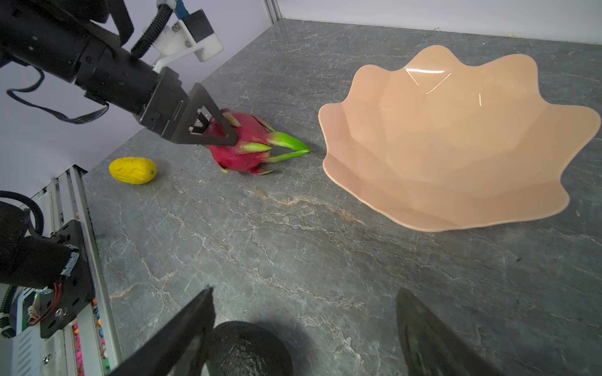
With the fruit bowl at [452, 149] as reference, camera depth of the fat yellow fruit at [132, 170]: farther.
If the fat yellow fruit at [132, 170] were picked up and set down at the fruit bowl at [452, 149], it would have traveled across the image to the right.
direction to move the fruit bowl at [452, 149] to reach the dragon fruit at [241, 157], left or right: left
